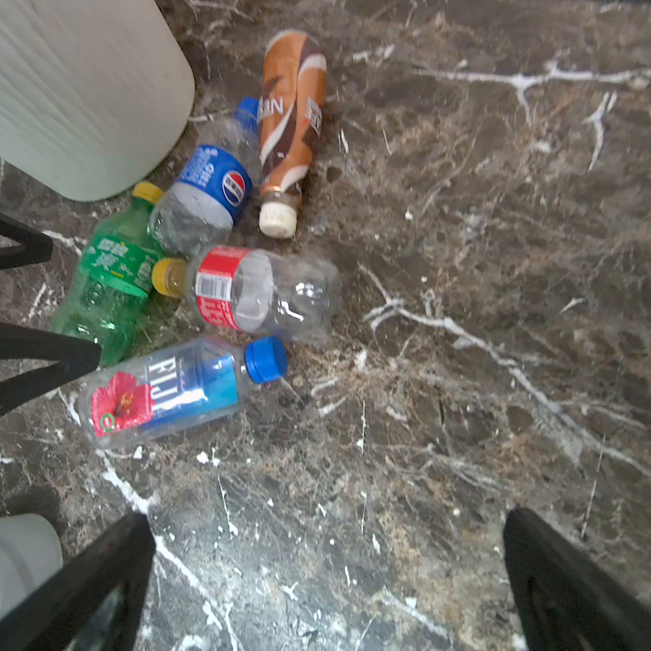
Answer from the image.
Tell me whether the jaws would still fall short of the bottles @ (202, 293) once pushed 10 cm along their axis. (yes/no)

Yes

Relative to the gripper, is the bottles @ (202, 293) on the left? (yes/no)

Yes

